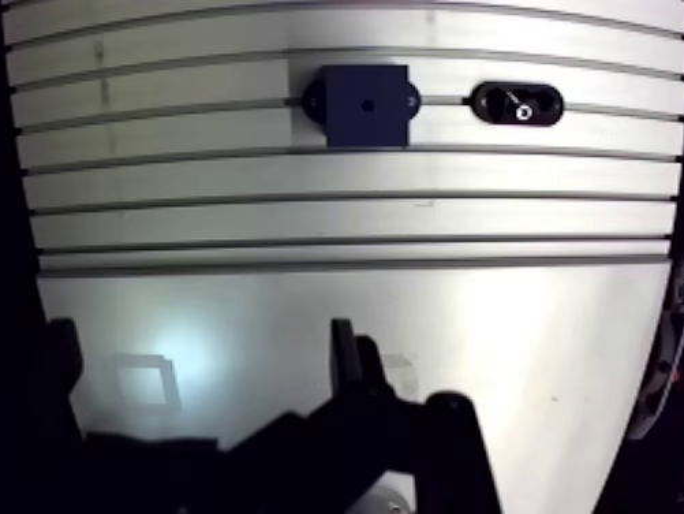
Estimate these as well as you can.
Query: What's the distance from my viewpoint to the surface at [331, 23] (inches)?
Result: roughly 19.1 inches
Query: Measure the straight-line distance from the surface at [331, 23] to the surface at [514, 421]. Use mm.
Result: roughly 534 millimetres
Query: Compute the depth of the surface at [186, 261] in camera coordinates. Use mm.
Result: roughly 570 millimetres
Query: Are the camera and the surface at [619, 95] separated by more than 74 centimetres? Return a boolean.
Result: false
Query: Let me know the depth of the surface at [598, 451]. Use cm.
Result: roughly 67.6 centimetres
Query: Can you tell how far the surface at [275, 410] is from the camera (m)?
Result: roughly 0.630 metres
